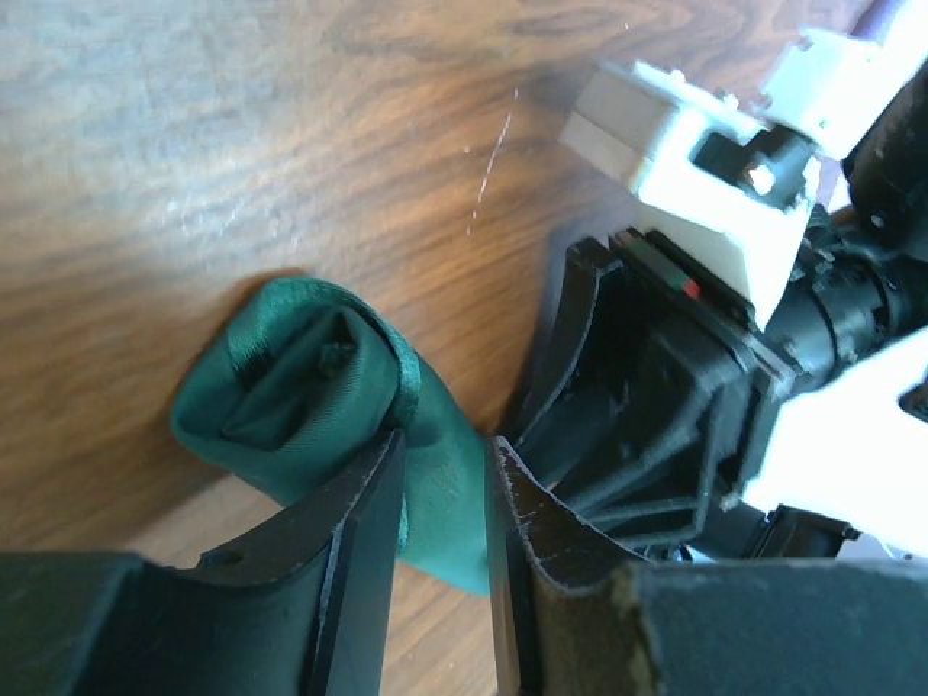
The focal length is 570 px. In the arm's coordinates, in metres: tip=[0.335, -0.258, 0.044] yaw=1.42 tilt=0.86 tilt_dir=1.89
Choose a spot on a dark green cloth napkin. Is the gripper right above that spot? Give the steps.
Dark green cloth napkin: pixel (308, 373)
Going straight down, the gripper lands at: (420, 432)
Gap right in the image ≈ -0.023 m
Gap up in the image ≈ 0.024 m
Image right, in the arm's axes = (cos(yaw), sin(yaw)) = (cos(1.42), sin(1.42)) = (0.150, 0.989)
Image up, in the arm's axes = (-sin(yaw), cos(yaw)) = (-0.989, 0.150)
Move = gap right × image right + gap up × image up = -0.023 × (0.150, 0.989) + 0.024 × (-0.989, 0.150) = (-0.027, -0.019) m
New position = tip + move = (0.335, -0.258) + (-0.027, -0.019) = (0.308, -0.277) m
Distance to move = √((-0.027)² + (-0.019)²) = 0.033 m
Lined up (within 0.02 m)? 0.033 ≥ 0.02, so no
